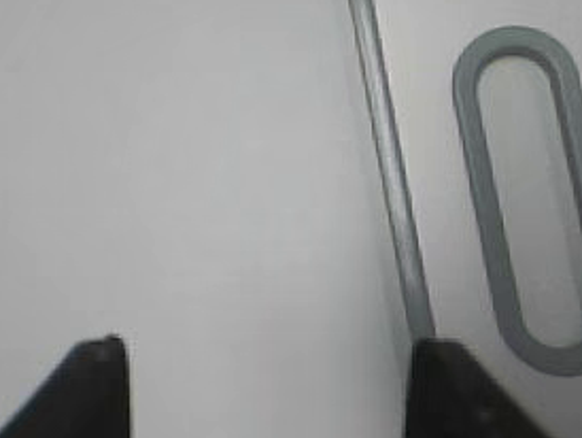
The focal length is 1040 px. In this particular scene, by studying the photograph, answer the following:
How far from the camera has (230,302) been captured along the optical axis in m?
0.36

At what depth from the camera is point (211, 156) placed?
0.36 meters

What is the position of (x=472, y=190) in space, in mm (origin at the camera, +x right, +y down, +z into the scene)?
(59, -10, 345)

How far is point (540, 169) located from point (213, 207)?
0.11 meters

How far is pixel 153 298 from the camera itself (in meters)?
0.36

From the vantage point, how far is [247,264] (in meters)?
0.36

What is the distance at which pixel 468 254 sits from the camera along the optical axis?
34.4 cm

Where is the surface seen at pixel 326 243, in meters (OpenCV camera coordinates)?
(0.012, 0.008, 0.354)

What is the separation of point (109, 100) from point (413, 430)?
0.27 meters

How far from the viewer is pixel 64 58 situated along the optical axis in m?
0.36

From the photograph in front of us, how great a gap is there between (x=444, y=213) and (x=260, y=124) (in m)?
0.07

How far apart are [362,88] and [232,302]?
0.280ft

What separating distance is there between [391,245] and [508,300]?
4.1cm

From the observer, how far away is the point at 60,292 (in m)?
0.36

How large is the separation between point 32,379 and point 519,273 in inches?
6.64

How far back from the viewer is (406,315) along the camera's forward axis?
346mm

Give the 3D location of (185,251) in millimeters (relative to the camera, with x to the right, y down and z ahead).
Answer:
(-36, 11, 359)

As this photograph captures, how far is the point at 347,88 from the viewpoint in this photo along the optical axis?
35.4cm
